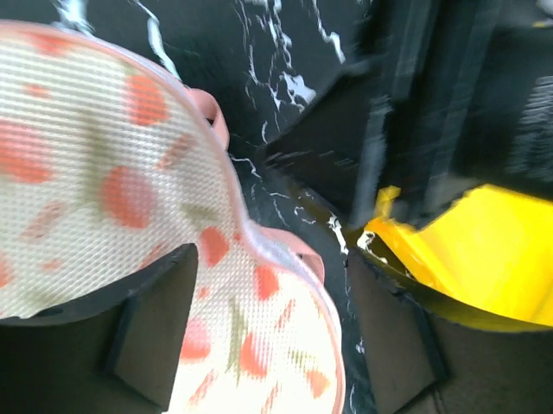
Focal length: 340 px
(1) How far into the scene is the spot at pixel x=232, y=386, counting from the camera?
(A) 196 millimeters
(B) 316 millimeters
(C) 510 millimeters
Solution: A
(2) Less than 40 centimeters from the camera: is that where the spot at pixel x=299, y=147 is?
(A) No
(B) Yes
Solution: B
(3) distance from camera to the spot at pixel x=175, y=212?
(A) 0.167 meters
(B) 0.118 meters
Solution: A
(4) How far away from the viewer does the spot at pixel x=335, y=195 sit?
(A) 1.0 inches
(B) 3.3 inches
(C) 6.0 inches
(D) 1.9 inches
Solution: C
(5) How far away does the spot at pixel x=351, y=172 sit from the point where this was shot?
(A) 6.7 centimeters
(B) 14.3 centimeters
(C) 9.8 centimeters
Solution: B
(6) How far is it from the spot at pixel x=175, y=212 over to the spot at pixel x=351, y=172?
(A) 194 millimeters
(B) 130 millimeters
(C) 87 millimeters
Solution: C
